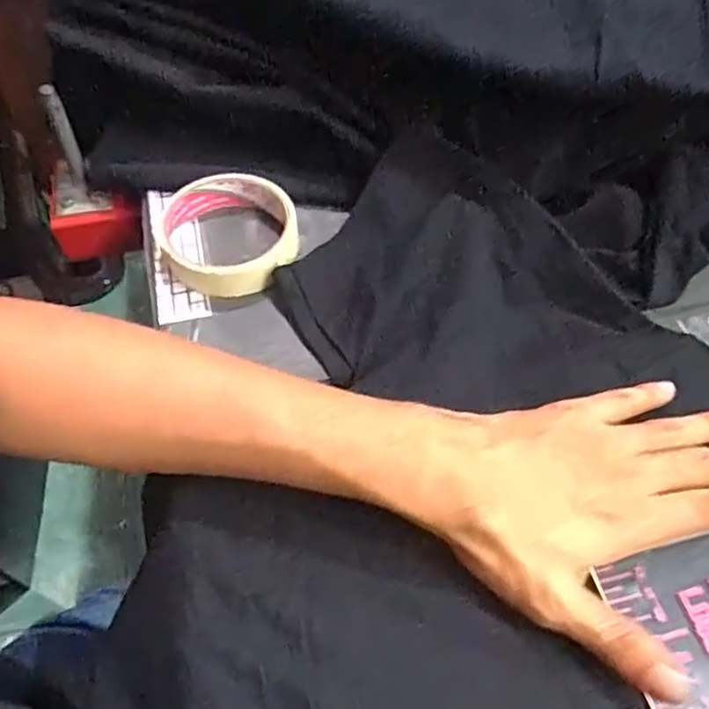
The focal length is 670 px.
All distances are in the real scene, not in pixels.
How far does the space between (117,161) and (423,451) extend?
341 millimetres

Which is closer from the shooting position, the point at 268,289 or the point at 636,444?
the point at 636,444

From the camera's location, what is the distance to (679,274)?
0.410 metres

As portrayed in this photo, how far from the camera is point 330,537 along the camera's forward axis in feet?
1.099

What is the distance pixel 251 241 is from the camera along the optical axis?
0.469 metres

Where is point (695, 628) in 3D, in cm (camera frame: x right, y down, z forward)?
(15.7, 12.6, 30.8)

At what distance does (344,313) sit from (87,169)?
24.2 centimetres

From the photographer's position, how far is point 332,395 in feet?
1.067

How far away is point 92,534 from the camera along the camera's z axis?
1.277 metres

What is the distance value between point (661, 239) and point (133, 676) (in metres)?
0.377

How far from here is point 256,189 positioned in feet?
1.510

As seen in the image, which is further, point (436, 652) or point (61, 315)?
point (61, 315)

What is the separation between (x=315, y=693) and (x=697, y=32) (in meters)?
0.403

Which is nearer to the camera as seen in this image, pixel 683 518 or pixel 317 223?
pixel 683 518

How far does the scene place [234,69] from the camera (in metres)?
0.451

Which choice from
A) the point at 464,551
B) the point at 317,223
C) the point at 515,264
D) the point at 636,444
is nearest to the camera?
the point at 464,551

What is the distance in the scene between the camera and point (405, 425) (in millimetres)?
309

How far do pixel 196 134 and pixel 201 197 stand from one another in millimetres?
55

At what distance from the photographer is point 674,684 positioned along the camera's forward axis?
0.276m

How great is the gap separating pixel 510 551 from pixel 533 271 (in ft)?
0.615

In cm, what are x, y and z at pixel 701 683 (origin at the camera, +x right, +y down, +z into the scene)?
(15.3, 14.5, 29.6)

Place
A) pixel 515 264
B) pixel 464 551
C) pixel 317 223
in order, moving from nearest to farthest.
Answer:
pixel 464 551, pixel 515 264, pixel 317 223

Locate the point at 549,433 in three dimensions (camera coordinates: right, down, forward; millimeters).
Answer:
(95, 38, 325)
